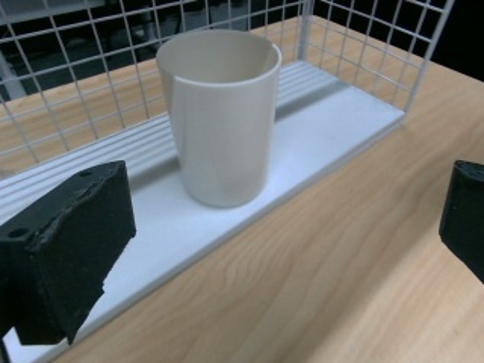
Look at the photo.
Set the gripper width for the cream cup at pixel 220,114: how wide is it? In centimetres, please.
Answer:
About 7 cm.
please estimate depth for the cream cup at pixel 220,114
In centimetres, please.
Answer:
About 19 cm.
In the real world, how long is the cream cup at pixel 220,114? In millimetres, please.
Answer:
About 125 mm.
